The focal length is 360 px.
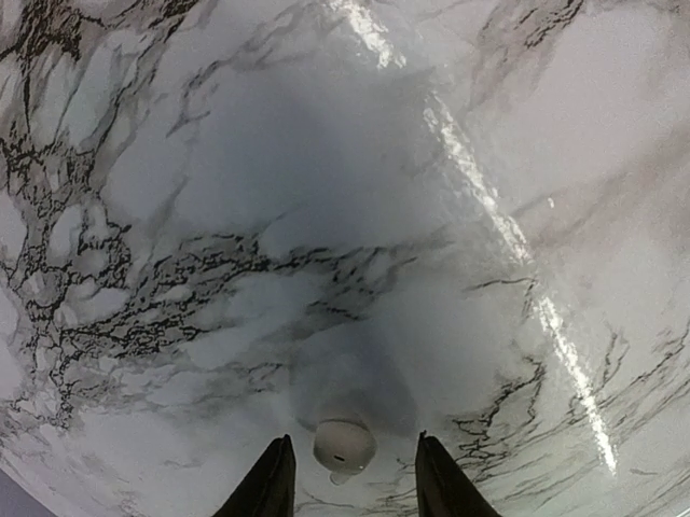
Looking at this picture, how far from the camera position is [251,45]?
61 mm

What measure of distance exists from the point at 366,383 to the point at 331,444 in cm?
2.1

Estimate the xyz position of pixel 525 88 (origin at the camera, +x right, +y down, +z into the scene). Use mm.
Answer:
(34, -35, 60)

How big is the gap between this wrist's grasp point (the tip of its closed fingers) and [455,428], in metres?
0.030

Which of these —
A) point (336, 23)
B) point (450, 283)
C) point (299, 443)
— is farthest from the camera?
point (299, 443)

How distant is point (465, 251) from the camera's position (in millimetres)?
75

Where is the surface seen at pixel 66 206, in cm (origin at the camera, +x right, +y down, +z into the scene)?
(-7.7, -1.6, 7.7)

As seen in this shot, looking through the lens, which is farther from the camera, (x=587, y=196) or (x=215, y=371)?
(x=215, y=371)

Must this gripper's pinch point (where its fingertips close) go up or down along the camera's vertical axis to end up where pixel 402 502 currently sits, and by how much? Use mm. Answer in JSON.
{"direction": "down", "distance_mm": 36}

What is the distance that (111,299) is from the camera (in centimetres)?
8.8

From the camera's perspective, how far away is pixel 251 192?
0.073m

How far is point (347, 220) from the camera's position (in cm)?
7.4

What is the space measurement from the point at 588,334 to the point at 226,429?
111mm

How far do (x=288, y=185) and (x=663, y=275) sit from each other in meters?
0.098

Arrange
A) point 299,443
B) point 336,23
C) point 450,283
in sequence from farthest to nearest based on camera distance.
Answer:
point 299,443 → point 450,283 → point 336,23

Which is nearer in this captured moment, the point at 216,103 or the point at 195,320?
the point at 216,103

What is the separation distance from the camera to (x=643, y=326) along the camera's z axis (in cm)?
8.0

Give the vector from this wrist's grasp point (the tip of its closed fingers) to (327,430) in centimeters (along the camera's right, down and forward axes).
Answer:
(-0.8, -0.6, 0.4)

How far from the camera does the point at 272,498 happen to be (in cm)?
6.5

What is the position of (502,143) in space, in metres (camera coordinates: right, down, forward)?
(0.030, -0.024, 0.065)

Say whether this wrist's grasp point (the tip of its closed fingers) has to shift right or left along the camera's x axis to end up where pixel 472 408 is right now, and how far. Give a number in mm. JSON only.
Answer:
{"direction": "right", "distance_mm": 33}

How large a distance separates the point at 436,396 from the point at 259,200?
67 mm

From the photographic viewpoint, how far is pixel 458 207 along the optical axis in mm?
71

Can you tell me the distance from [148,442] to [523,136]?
155 millimetres

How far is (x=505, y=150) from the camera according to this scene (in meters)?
0.066

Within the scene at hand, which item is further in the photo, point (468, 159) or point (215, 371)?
point (215, 371)

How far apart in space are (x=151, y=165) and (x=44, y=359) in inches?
3.93
